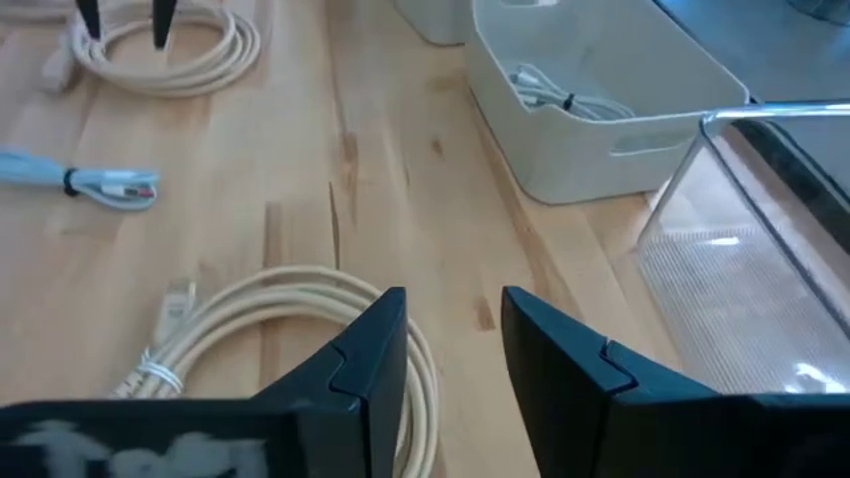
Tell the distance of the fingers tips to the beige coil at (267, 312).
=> about 15.1 cm
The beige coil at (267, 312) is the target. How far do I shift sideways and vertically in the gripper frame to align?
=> left 9.2 cm, then down 6.2 cm
